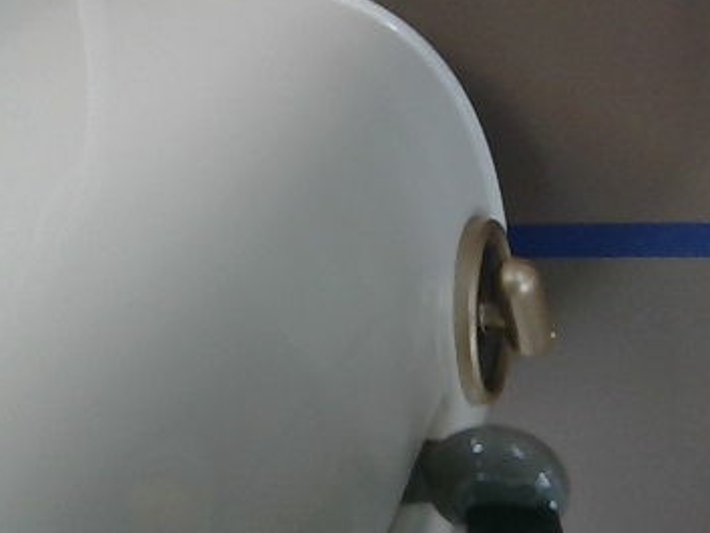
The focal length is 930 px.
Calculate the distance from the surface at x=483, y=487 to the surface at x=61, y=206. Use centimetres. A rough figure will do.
8

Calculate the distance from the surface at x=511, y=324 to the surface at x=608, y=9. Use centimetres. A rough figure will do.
7

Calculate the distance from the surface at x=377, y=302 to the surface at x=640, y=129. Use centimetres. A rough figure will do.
9

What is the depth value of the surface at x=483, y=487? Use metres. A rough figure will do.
0.16

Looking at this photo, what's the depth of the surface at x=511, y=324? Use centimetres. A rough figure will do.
19

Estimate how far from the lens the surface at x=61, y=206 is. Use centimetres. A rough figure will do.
13

